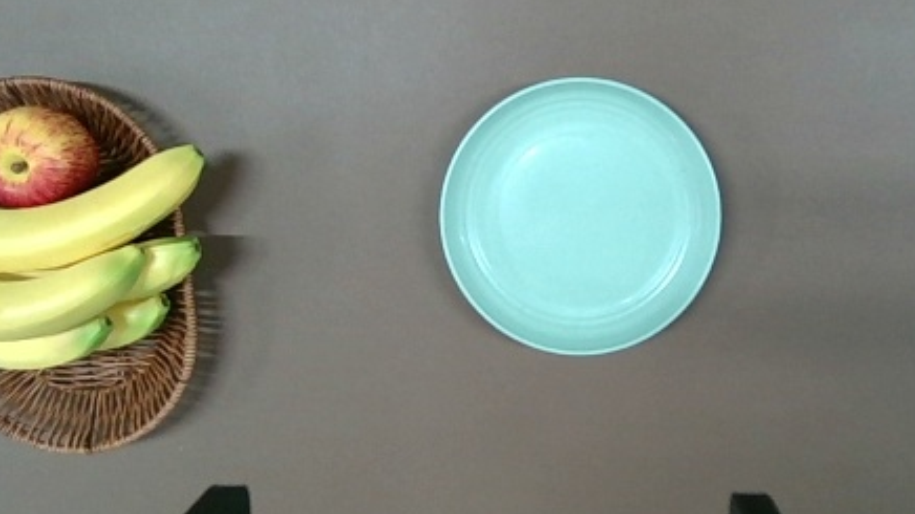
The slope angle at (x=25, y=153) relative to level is 9°.
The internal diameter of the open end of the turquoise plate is 186 mm.
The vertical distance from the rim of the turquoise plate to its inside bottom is 19 mm.
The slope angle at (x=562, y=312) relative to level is 21°.
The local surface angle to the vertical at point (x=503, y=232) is 81°.
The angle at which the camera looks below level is 76°.
